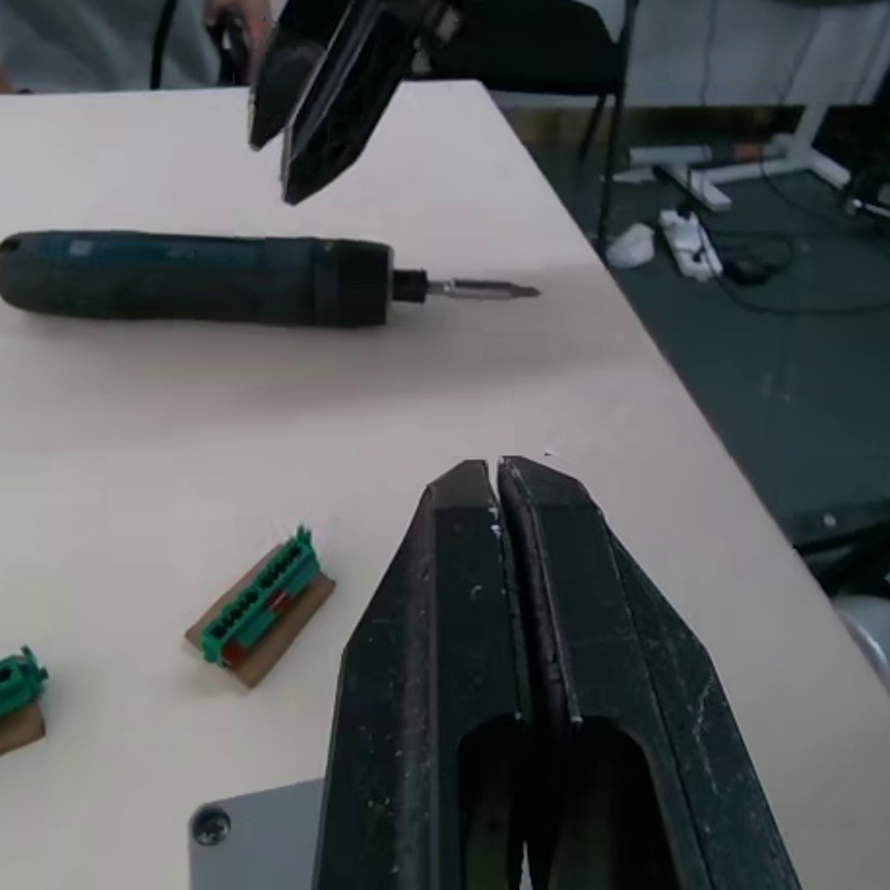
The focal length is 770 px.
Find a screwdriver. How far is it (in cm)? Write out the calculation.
Pixel: (78, 274)
Opposite edges: (265, 322), (268, 239)
Size in pixels = sqrt((268 - 265)^2 + (322 - 239)^2) = 83 px
Physical size ≈ 3.4 cm
Depth = focal length * physical size / size in pixels = 770 * 3.4 / 83 = 31.5 cm
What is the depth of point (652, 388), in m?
0.309
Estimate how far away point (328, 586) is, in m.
0.238
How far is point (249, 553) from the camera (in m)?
0.249
